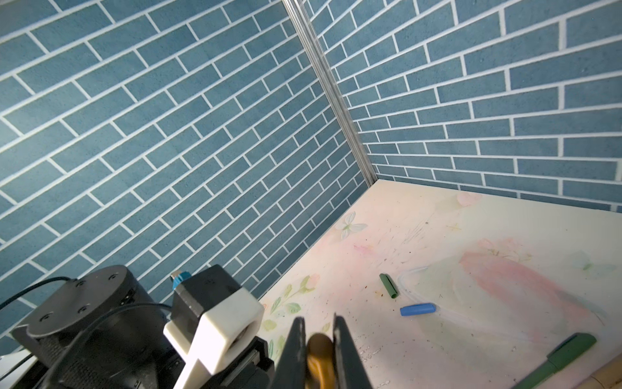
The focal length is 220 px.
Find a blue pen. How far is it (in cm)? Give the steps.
Position in the image: (420, 308)
Edges: (400, 312), (435, 306)
Size in the image = √((435 − 400)² + (312 − 306)²) = 36 px
True size ≈ 6.0 cm
Distance from the camera = focal length × true size / size in the image = 220 × 6.0 / 36 = 36.7 cm
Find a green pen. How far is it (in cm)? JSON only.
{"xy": [556, 361], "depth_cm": 26.7}
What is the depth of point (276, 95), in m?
0.626
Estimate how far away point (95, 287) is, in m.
0.153
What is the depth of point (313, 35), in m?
0.624
